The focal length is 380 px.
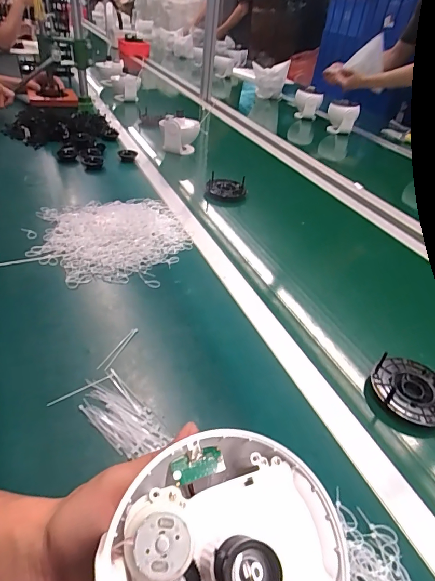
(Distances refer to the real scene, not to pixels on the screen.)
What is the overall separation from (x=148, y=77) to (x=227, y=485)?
2.211 m

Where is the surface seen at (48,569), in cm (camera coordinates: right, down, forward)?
(-10.2, 16.8, 22.8)

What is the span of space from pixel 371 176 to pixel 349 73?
0.399 m

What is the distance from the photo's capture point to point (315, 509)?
20.3 centimetres

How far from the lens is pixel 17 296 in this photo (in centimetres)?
56.9

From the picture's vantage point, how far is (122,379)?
0.467 meters

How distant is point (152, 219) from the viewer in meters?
0.745

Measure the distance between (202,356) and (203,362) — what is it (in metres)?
0.011

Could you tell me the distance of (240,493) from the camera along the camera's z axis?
0.664 feet

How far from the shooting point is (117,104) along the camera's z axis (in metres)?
1.577

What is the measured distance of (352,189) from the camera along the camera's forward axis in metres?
1.031

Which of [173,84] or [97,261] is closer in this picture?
[97,261]

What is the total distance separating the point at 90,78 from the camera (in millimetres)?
1707

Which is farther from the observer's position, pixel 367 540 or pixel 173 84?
pixel 173 84

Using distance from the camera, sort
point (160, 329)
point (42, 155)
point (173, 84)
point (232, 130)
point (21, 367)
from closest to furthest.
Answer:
point (21, 367), point (160, 329), point (42, 155), point (232, 130), point (173, 84)

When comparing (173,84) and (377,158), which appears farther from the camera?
(173,84)

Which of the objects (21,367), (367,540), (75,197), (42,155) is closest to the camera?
(367,540)

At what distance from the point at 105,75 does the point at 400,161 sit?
135.0 centimetres

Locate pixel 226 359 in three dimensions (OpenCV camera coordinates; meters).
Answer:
(0.012, 0.094, 0.512)

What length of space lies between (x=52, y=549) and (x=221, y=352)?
32.4cm

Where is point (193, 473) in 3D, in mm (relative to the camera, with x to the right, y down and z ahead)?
(-14, 102, 212)

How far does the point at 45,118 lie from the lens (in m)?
1.108

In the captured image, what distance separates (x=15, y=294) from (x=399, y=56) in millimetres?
1777
